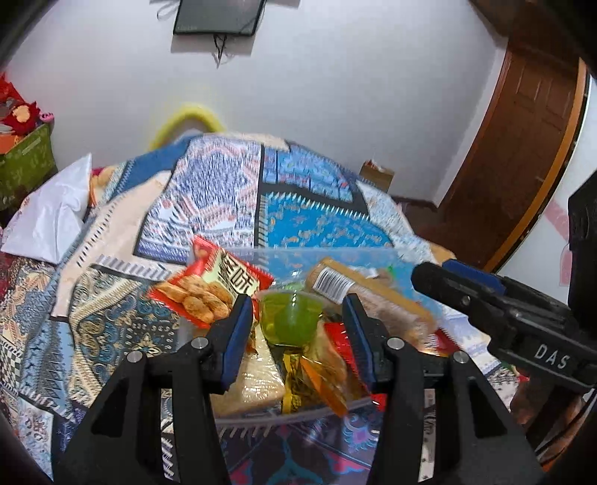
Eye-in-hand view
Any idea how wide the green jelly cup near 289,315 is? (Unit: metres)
~0.046 m.
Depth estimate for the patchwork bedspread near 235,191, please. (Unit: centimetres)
~37.2 cm.
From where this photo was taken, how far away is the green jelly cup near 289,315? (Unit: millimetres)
~167 mm.
